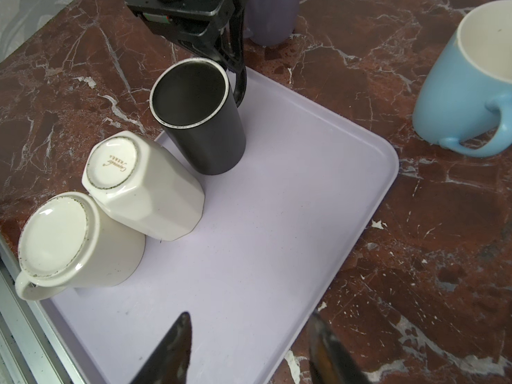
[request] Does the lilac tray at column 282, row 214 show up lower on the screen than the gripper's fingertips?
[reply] no
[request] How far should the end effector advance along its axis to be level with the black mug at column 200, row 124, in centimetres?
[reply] ~15.5 centimetres
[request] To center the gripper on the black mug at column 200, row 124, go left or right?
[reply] left
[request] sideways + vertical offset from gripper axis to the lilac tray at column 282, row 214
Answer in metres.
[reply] 0.038 metres to the right, 0.056 metres down
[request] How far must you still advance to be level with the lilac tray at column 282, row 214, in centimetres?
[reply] ~16.7 centimetres
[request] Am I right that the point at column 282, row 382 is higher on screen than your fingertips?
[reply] no
